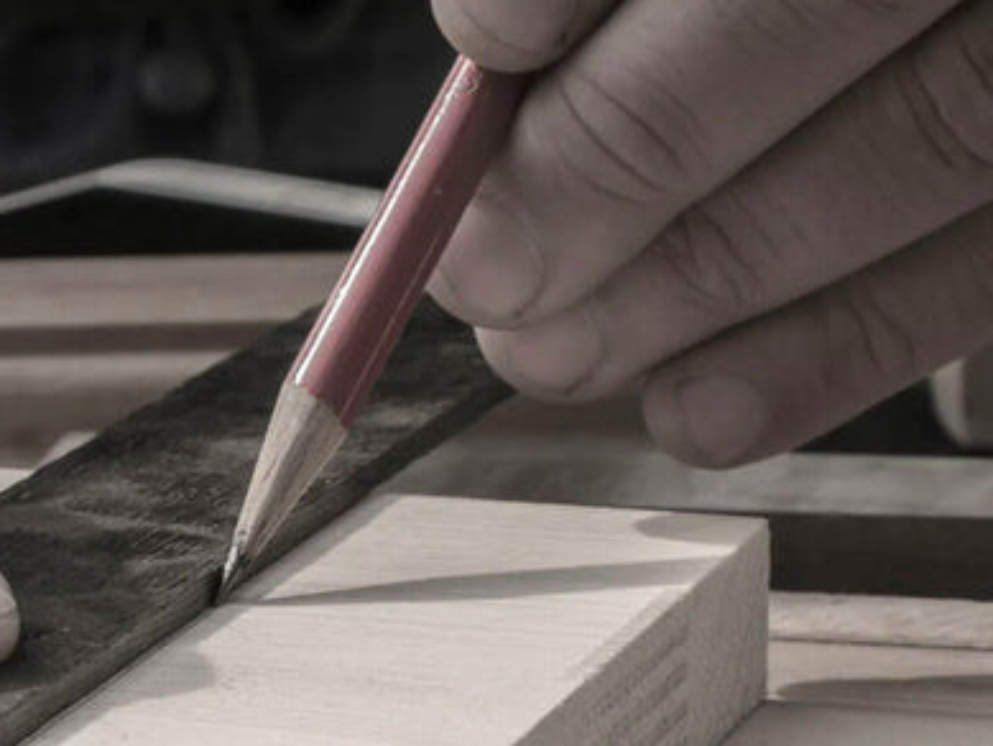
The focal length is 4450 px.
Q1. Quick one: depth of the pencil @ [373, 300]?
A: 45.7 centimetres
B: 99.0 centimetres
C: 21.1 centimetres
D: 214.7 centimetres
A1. A

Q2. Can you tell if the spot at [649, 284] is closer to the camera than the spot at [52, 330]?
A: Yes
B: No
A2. A

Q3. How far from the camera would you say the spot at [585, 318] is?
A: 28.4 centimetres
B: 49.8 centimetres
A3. B

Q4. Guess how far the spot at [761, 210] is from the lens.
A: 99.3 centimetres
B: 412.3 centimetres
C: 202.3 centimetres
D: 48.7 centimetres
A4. D

